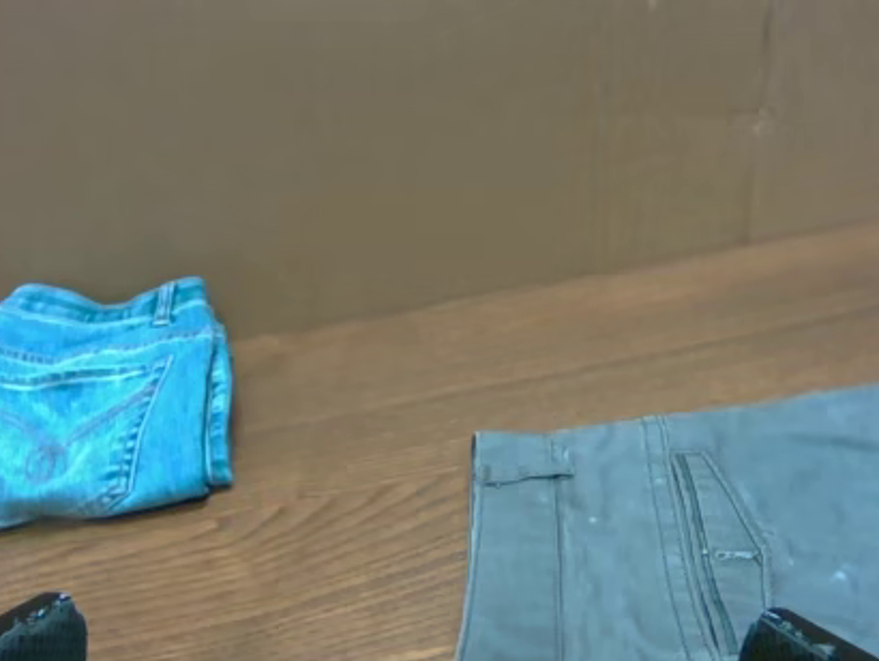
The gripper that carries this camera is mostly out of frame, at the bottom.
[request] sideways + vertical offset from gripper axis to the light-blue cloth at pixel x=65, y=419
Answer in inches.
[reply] left 9.1 in; down 5.7 in
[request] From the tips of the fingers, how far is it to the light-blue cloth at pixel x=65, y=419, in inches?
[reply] 16.7 in
